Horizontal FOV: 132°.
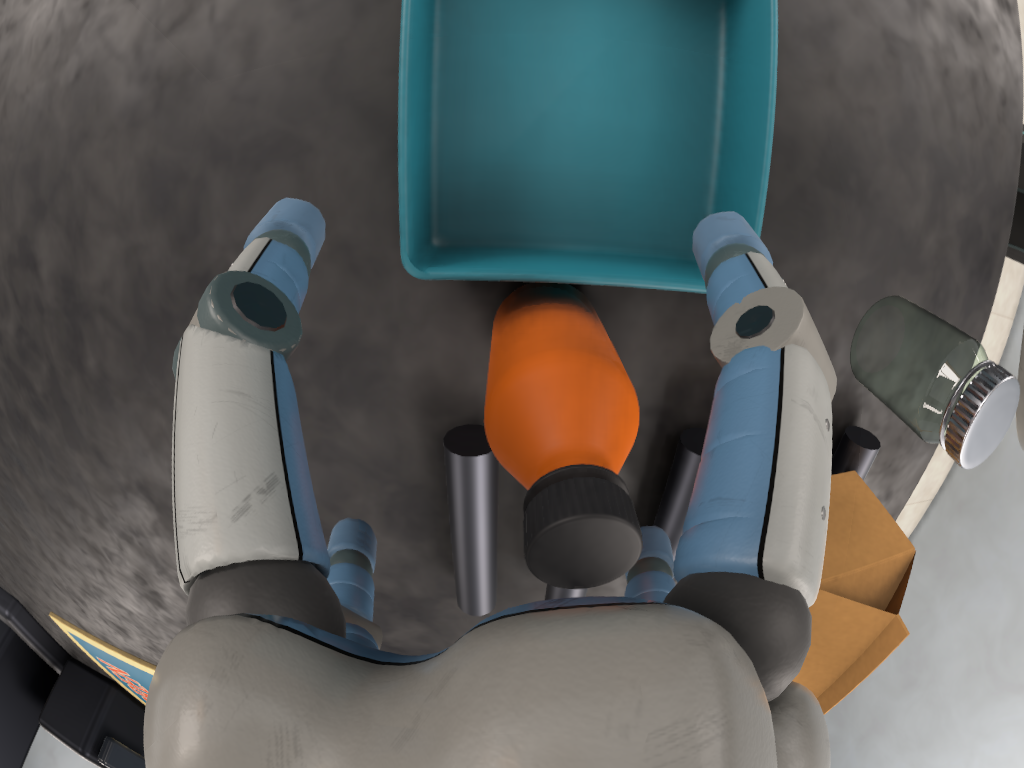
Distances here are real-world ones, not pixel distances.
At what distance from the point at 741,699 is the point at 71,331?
42.8cm

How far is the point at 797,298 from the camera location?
6.9cm

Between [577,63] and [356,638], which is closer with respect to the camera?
[356,638]

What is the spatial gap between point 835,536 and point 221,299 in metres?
0.295

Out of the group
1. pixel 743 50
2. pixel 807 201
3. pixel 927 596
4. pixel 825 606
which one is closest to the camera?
pixel 743 50

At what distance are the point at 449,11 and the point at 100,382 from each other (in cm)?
36.2

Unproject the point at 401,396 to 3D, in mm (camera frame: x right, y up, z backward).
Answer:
(-65, -7, -257)

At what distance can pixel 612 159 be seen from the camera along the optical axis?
0.190 meters

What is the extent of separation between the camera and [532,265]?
0.183m

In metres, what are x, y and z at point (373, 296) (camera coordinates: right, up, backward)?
(-0.074, 0.047, -0.227)

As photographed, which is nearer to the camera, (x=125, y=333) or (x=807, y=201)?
(x=807, y=201)

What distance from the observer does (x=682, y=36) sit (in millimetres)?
157

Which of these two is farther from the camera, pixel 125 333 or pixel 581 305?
pixel 125 333

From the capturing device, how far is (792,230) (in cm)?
20.6

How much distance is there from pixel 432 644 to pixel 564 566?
37.8 centimetres

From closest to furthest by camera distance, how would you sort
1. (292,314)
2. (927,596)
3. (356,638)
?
(292,314) < (356,638) < (927,596)

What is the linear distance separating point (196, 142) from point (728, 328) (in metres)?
0.270

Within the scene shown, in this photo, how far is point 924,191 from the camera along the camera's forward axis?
18.4cm

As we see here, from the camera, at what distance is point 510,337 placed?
17.1 centimetres

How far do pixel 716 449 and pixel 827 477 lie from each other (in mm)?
19

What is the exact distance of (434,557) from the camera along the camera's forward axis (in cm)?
32.6

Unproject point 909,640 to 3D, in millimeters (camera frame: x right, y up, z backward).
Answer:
(2152, -1389, -1430)

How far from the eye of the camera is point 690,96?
17.3 cm
